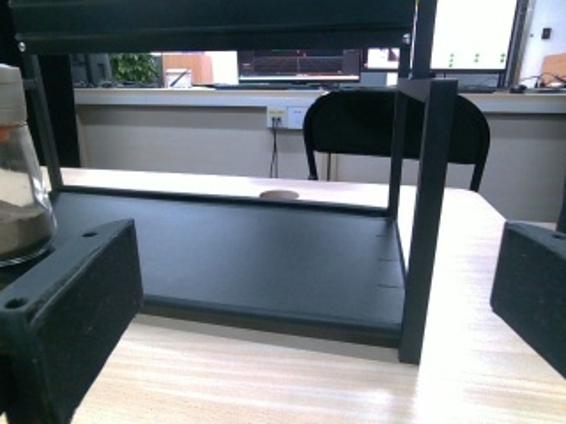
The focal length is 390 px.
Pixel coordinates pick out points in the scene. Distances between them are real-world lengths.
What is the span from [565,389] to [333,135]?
91.5 cm

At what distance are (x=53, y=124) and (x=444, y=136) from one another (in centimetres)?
160.7

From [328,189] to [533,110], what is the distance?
1.288 metres

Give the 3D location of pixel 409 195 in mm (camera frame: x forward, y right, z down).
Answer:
(568, 186, -25)

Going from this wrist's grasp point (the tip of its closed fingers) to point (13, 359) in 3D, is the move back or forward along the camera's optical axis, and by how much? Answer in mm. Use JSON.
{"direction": "back", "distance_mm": 55}

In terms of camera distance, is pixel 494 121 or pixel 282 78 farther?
pixel 282 78

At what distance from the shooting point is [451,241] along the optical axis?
0.423 m

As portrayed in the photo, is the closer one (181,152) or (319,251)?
(319,251)

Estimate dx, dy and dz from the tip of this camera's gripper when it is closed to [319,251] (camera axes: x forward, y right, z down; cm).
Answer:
(23.9, 2.5, 2.9)

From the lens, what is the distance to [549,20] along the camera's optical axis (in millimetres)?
3327

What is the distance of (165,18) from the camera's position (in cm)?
35.7

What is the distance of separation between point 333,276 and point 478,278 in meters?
0.137

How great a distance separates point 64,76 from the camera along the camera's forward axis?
1427 mm

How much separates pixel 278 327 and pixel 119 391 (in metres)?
0.102

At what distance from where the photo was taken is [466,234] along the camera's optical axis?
44.2 cm

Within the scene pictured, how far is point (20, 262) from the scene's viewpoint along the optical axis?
308 mm

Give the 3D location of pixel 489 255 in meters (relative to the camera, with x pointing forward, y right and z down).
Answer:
(0.386, 0.206, 0.043)

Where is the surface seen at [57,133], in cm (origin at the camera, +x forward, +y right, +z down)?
(145.8, -86.0, -30.0)

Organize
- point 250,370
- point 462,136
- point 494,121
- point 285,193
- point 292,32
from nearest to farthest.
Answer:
1. point 250,370
2. point 292,32
3. point 285,193
4. point 462,136
5. point 494,121

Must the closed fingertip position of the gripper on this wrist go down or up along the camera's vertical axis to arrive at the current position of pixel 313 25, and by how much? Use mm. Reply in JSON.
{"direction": "up", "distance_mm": 167}

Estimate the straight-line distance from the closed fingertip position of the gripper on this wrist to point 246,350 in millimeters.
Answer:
157

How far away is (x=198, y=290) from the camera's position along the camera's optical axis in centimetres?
28.8

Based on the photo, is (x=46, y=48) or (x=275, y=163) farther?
(x=275, y=163)

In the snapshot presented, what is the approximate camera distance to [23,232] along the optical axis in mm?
305

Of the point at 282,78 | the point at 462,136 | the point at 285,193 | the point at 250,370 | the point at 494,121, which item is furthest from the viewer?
the point at 282,78

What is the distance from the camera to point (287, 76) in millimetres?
1925

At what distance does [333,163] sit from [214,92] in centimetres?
59.5
